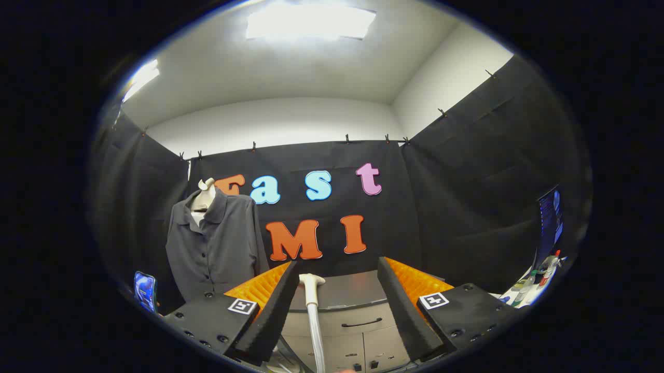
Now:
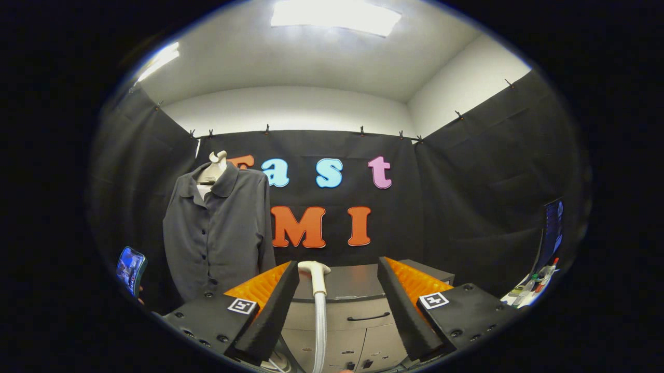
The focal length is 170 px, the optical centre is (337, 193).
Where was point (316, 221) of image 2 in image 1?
[311, 234]
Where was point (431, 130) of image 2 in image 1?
[417, 130]
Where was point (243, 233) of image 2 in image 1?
[238, 254]
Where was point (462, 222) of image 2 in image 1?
[456, 220]
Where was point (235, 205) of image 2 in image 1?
[228, 230]
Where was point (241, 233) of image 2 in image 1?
[237, 255]
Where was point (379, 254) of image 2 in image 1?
[378, 256]
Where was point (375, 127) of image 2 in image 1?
[360, 133]
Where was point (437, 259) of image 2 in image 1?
[436, 259]
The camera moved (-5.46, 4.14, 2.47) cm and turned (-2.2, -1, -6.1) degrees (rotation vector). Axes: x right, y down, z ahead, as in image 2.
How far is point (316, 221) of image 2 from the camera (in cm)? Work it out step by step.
Match in image 1: (311, 234)
Lens distortion: too large to triangulate
Depth by eye ≈ 120.8 cm
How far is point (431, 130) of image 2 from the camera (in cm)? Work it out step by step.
Match in image 1: (417, 130)
Lens distortion: too large to triangulate
Depth by eye ≈ 211.2 cm
